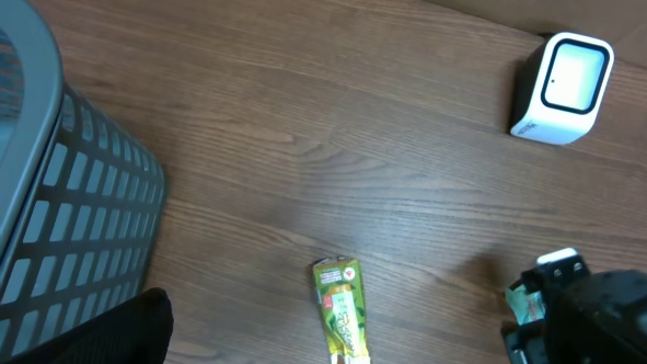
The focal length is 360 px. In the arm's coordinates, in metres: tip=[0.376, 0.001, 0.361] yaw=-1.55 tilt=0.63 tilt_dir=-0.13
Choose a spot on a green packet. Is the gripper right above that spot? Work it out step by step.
Green packet: at (336, 270)
Going straight down, the gripper lands at: (320, 257)
Offset right in the image ≈ 0.019 m
Offset up in the image ≈ -0.012 m
Image right, in the arm's axes = (cos(yaw), sin(yaw)) = (cos(-1.55), sin(-1.55)) = (0.021, -1.000)
Image up, in the arm's axes = (-sin(yaw), cos(yaw)) = (1.000, 0.021)
Move = offset right × image right + offset up × image up = 0.019 × (0.021, -1.000) + (-0.012) × (1.000, 0.021) = (-0.012, -0.019) m
Goal = tip + move = (0.376, 0.001) + (-0.012, -0.019) = (0.364, -0.018) m
Length of the move = √((-0.012)² + (-0.019)²) = 0.022 m
Lined up (within 0.02 m)? 0.022 ≥ 0.02, so no
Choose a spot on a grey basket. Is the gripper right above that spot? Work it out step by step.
Grey basket: at (81, 175)
Going straight down, the gripper lands at: (320, 257)
Offset right in the image ≈ -0.174 m
Offset up in the image ≈ 0.064 m
Image right, in the arm's axes = (cos(yaw), sin(yaw)) = (cos(-1.55), sin(-1.55)) = (0.021, -1.000)
Image up, in the arm's axes = (-sin(yaw), cos(yaw)) = (1.000, 0.021)
Move = offset right × image right + offset up × image up = -0.174 × (0.021, -1.000) + 0.064 × (1.000, 0.021) = (0.060, 0.175) m
Goal = tip + move = (0.376, 0.001) + (0.060, 0.175) = (0.436, 0.176) m
Length of the move = √(0.060² + 0.175²) = 0.185 m
Lined up (within 0.02 m)? 0.185 ≥ 0.02, so no
